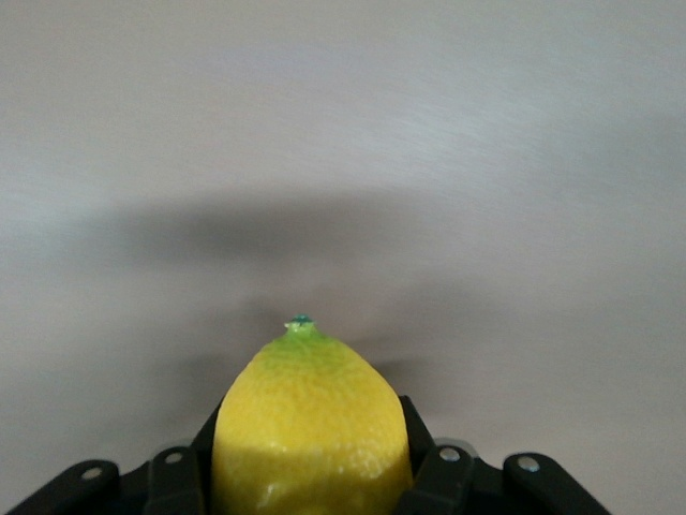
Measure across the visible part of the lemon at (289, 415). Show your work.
Actual span: about 5.1 cm
Opposite edges: (218, 415), (402, 415)
Span in pixels = 402 - 218 = 184 px
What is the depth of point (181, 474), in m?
0.104
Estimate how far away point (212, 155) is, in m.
0.183
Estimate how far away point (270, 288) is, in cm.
19.3
